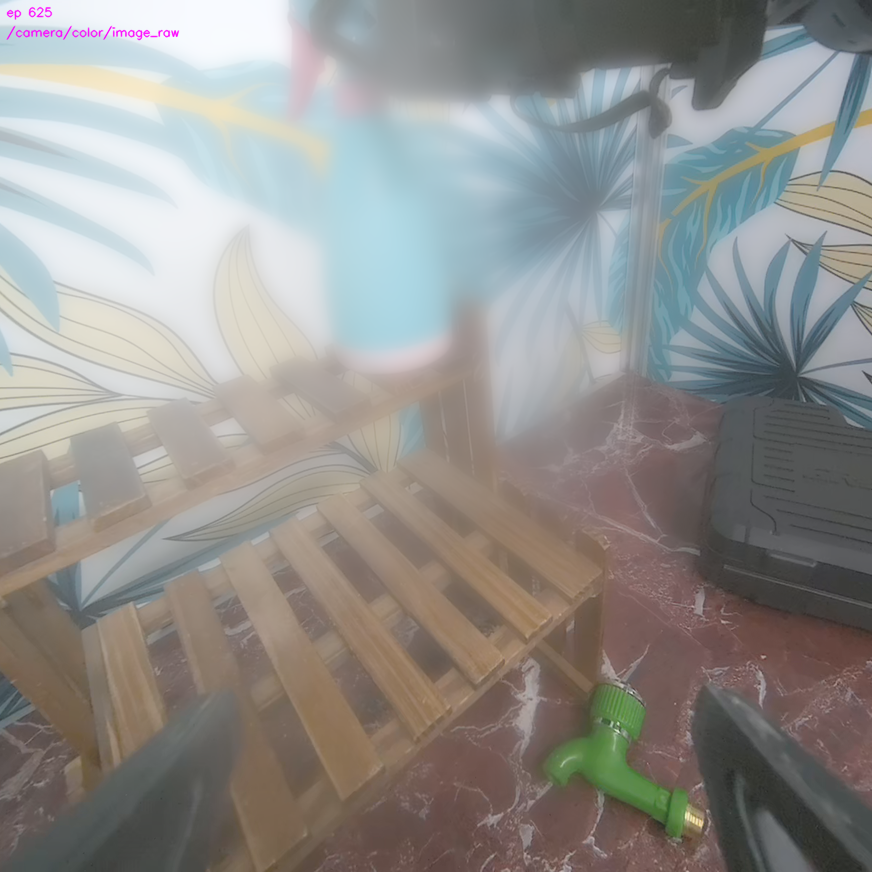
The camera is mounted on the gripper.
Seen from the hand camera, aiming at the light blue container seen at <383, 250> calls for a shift up.
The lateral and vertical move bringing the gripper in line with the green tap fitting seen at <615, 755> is 0.109 m right and 0.268 m down.
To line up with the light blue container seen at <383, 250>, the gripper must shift left.
